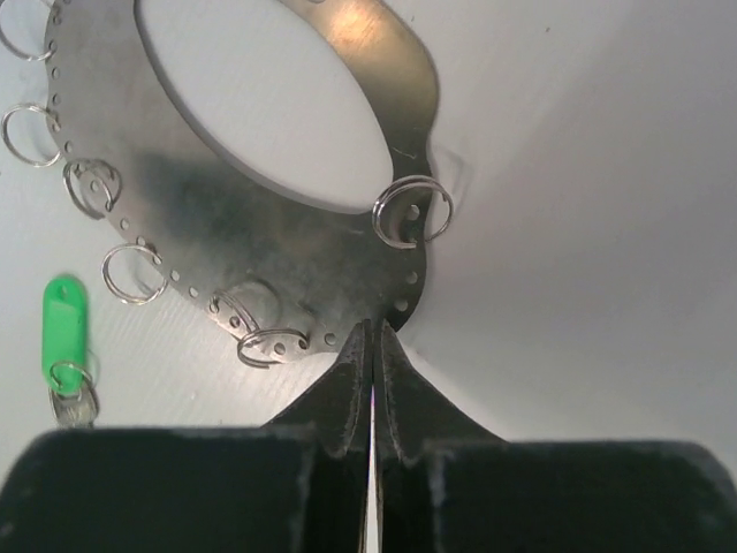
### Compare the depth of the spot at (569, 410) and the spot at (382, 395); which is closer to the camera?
The spot at (382, 395)

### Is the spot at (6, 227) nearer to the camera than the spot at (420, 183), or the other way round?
The spot at (420, 183)

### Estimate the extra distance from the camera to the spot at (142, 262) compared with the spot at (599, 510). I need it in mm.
161 mm

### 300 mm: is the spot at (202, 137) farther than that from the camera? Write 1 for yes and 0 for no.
0

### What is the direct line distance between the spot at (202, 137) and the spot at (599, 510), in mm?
173 mm

